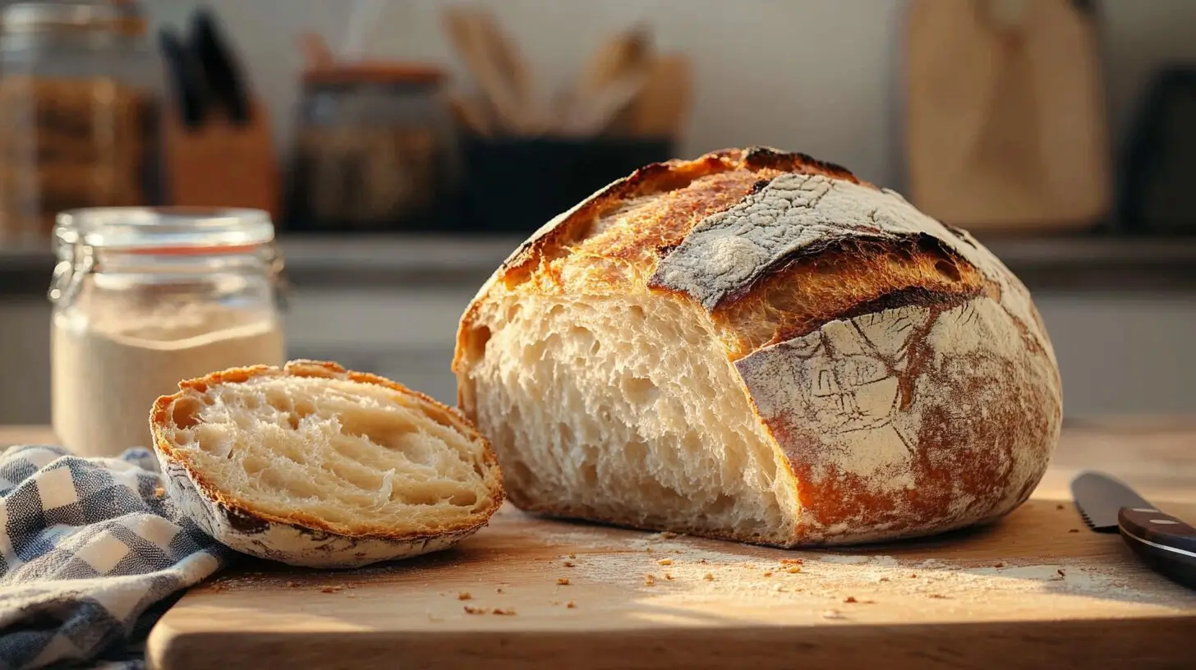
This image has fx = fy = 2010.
how far the glass jar lid at <157, 238> from the glass jar at <154, 313>
A: 20 mm
B: 34 mm
C: 100 mm
D: 59 mm
B
how far the dark container in background at <540, 177> from the cut bread loaf at <760, 359>
A: 633 mm
B: 433 mm
C: 297 mm
D: 203 mm
A
how far the spot at <1136, 348> from the spot at <599, 520>
A: 358 mm
B: 655 mm
B
how far the spot at <439, 139> from the spot at <588, 131>
A: 70 mm
B: 124 mm
B
